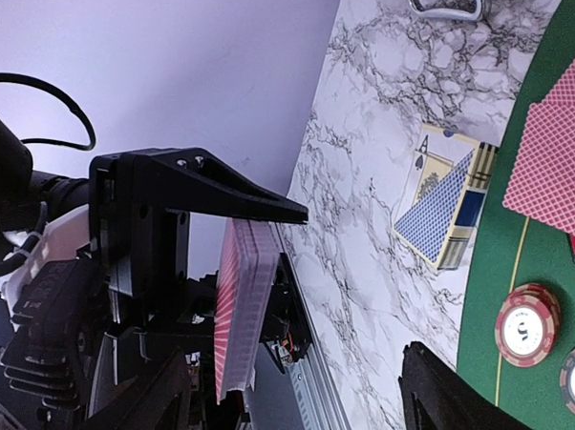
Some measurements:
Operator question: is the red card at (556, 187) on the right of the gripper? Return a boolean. True
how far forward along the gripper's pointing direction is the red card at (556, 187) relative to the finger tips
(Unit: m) 0.056 m.
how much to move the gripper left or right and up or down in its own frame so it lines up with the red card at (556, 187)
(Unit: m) Right 0.131 m, up 0.037 m.
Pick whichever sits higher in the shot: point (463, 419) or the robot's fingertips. The robot's fingertips.
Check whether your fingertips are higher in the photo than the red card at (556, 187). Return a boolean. False.
